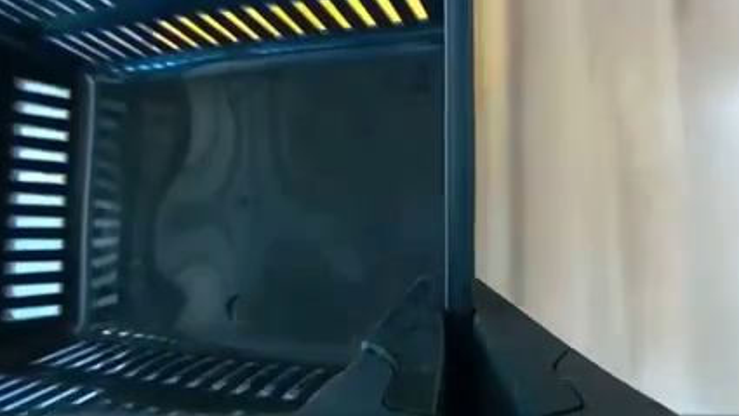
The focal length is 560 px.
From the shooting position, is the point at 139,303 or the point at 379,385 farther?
the point at 139,303

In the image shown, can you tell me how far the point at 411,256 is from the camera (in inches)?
7.97

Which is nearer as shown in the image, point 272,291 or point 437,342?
point 437,342

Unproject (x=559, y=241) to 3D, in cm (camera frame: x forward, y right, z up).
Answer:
(28.4, 9.8, -1.7)

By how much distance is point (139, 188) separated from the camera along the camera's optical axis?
25.6cm

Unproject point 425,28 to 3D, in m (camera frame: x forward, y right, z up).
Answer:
(0.203, 0.021, 0.065)

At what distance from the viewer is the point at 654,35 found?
276mm

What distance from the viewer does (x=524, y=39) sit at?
1.031ft

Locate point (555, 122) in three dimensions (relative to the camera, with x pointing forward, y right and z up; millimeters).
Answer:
(295, 100, 46)

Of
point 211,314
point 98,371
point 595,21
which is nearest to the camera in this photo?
point 98,371

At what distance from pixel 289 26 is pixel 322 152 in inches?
1.89

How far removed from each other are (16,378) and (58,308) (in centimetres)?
4.2

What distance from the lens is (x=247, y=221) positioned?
0.232 m

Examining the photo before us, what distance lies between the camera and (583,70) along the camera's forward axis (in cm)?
29.2

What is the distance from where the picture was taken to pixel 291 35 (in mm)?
219

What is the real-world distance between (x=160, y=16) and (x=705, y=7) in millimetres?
250

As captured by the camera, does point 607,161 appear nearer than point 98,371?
No

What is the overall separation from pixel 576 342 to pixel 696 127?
11.8 cm

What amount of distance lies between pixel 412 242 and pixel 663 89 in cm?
16.3

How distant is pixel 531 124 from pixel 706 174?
0.091 metres

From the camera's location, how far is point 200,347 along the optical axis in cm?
23.3

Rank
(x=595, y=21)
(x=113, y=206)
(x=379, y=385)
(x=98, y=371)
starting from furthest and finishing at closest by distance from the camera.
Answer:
(x=595, y=21)
(x=113, y=206)
(x=98, y=371)
(x=379, y=385)

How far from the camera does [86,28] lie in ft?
0.743
